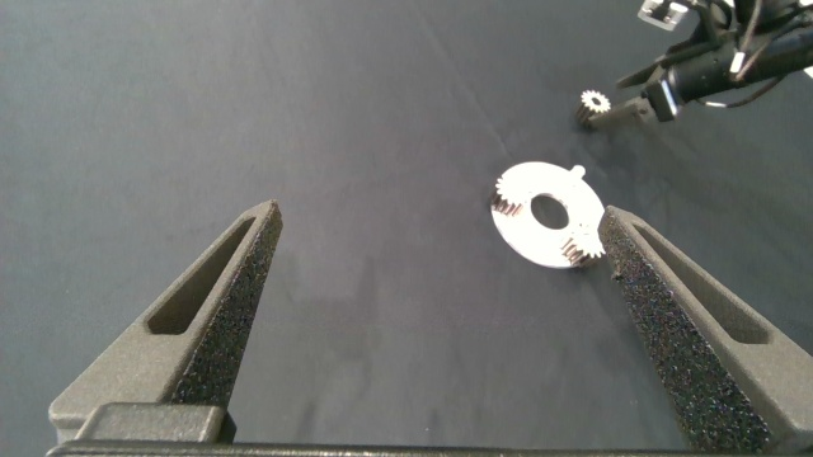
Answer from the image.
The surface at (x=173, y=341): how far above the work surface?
roughly 30.3 centimeters
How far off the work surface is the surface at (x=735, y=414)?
roughly 31.5 centimeters
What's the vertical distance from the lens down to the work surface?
roughly 38.4 centimeters
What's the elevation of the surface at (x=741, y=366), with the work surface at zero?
roughly 31.9 centimeters
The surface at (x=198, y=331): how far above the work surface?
roughly 30.2 centimeters
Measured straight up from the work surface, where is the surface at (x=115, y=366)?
roughly 30.4 centimeters
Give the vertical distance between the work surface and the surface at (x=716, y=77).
roughly 14.7 centimeters
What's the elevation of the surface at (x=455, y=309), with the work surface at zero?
roughly 0.0 centimeters
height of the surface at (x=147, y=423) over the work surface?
roughly 31.1 centimeters
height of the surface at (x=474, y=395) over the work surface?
roughly 0.0 centimeters
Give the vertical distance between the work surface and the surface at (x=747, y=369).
roughly 32.0 centimeters
